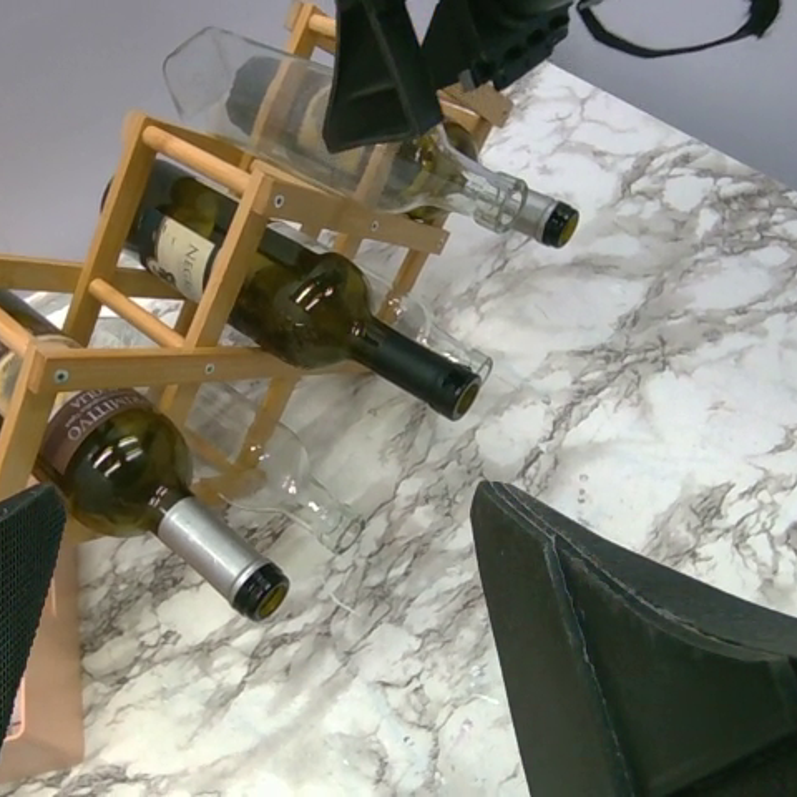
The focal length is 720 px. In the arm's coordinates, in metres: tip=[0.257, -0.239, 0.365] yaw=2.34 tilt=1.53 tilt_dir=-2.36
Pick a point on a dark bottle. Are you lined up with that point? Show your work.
Dark bottle: pixel (301, 311)
Going straight down, the gripper lands at: (353, 795)
Error right in the image ≈ -0.011 m
Error up in the image ≈ 0.226 m
Image right, in the arm's axes = (cos(yaw), sin(yaw)) = (cos(2.34), sin(2.34)) = (-0.696, 0.718)
Image up, in the arm's axes = (-sin(yaw), cos(yaw)) = (-0.718, -0.696)
Move = error right × image right + error up × image up = -0.011 × (-0.696, 0.718) + 0.226 × (-0.718, -0.696) = (-0.155, -0.165) m
Goal = tip + move = (0.257, -0.239) + (-0.155, -0.165) = (0.102, -0.404) m
Length of the move = √((-0.155)² + (-0.165)²) = 0.226 m
Lined up (within 0.02 m)? 0.226 ≥ 0.02, so no
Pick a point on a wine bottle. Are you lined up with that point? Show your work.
Wine bottle: pixel (115, 455)
Going straight down, the gripper lands at: (353, 795)
Error right in the image ≈ -0.108 m
Error up in the image ≈ 0.131 m
Image right, in the arm's axes = (cos(yaw), sin(yaw)) = (cos(2.34), sin(2.34)) = (-0.696, 0.718)
Image up, in the arm's axes = (-sin(yaw), cos(yaw)) = (-0.718, -0.696)
Move = error right × image right + error up × image up = -0.108 × (-0.696, 0.718) + 0.131 × (-0.718, -0.696) = (-0.019, -0.169) m
Goal = tip + move = (0.257, -0.239) + (-0.019, -0.169) = (0.238, -0.408) m
Length of the move = √((-0.019)² + (-0.169)²) = 0.170 m
Lined up (within 0.02 m)? 0.170 ≥ 0.02, so no
